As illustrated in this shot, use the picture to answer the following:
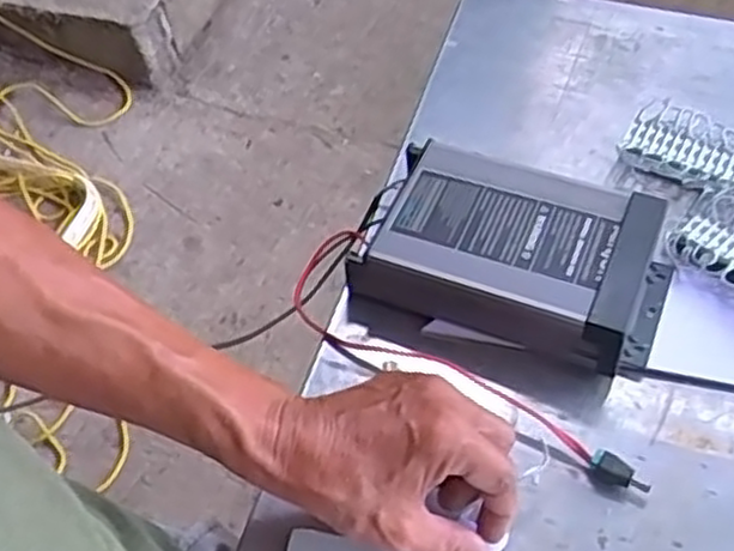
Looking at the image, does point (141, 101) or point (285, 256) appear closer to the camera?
point (285, 256)

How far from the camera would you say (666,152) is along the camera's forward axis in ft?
2.019

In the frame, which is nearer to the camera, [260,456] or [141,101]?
[260,456]

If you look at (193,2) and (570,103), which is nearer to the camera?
(570,103)

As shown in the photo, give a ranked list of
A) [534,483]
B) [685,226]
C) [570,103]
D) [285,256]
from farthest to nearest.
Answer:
1. [285,256]
2. [570,103]
3. [685,226]
4. [534,483]

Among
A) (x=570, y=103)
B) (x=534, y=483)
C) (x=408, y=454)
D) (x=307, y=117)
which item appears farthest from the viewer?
(x=307, y=117)

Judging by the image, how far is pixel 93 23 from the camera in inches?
66.29

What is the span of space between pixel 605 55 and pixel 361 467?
444 mm

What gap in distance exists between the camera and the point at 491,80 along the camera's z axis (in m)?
0.688

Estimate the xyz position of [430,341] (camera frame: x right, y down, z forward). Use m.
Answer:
(0.041, 0.042, 0.544)

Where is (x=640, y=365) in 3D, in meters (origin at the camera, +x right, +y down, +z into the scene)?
(0.167, 0.055, 0.516)

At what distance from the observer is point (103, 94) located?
70.37 inches

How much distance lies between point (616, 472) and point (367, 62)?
1.465 meters

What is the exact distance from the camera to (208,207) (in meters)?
1.599

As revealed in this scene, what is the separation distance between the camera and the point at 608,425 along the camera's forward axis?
0.498 m

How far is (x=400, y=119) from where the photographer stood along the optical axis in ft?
5.706

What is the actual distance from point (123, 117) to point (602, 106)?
1.265m

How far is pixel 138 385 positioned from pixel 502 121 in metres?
0.373

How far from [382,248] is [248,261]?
3.343 ft

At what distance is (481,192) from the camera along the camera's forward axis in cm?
54.6

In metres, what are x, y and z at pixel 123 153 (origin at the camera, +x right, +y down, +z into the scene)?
(-0.468, -0.235, 1.668)

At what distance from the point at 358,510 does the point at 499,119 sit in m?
0.362

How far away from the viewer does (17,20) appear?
1737mm
